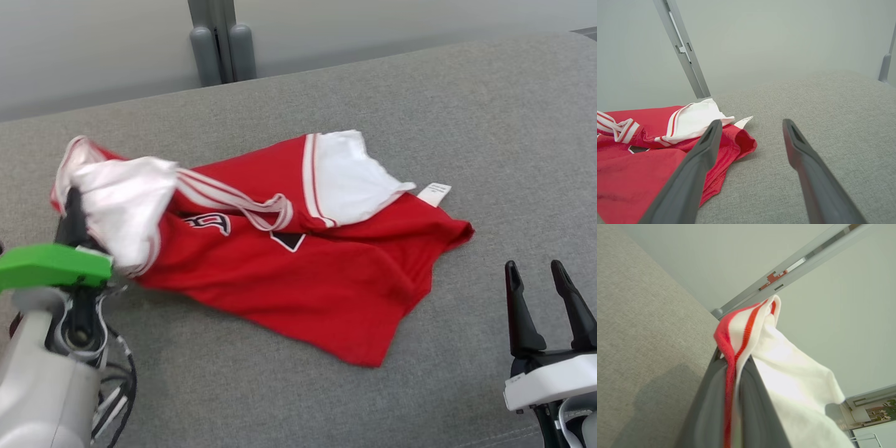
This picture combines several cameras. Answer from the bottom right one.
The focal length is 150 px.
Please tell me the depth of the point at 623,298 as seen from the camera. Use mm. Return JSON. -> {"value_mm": 162}
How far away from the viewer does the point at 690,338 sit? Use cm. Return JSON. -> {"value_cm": 22.7}
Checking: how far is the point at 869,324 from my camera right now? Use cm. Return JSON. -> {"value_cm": 69.1}
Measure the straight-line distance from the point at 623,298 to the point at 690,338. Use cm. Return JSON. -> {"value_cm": 10.1}
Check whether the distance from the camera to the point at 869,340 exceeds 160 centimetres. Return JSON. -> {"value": false}
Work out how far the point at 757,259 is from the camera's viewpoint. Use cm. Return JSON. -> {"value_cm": 52.2}
